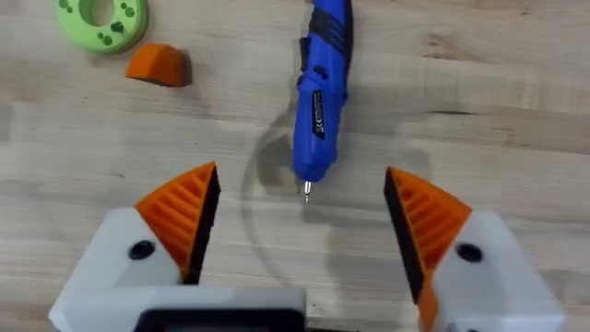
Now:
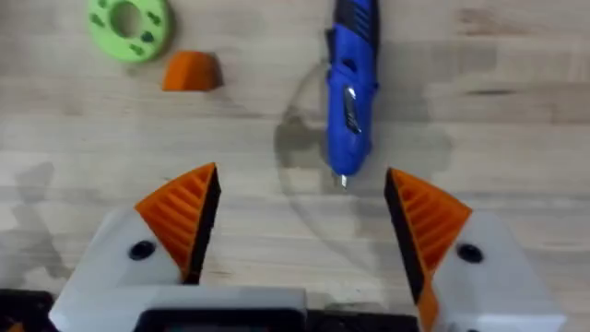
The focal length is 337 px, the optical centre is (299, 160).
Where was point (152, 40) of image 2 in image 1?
[122, 30]
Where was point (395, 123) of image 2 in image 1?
[360, 135]
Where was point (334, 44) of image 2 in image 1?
[307, 52]
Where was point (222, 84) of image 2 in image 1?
[191, 82]
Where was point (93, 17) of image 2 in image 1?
[62, 1]
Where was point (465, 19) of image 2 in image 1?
[431, 43]
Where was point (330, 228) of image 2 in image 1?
[290, 238]
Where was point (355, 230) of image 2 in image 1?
[315, 241]
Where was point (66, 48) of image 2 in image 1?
[28, 30]
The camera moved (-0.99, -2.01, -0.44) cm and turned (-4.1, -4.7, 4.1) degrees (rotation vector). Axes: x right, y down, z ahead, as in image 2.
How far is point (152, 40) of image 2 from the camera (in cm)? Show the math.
In image 1: (122, 30)
Lens distortion: small
Without the rotation = (122, 30) rotated by (4.1, 4.7, -4.1) degrees = (142, 19)
Disparity in y = 19 - 40 = -21 px
Pixels from centre = 19 - 160 = -141 px
Depth = (focal length × move down - pixels from centre × move ahead) / disparity = (337 × (-2.01) - (-141) × (-0.44)) / (-21) = (-677.37 - 62.04) / (-21) = -739.41 / (-21) = 35.2 cm
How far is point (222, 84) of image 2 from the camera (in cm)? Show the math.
In image 1: (191, 82)
Lens distortion: small
Without the rotation = (191, 82) rotated by (4.1, 4.7, -4.1) degrees = (213, 65)
Disparity in y = 65 - 84 = -19 px
Pixels from centre = 65 - 160 = -95 px
Depth = (focal length × move down - pixels from centre × move ahead) / disparity = (337 × (-2.01) - (-95) × (-0.44)) / (-19) = (-677.37 - 41.8) / (-19) = -719.17 / (-19) = 37.9 cm
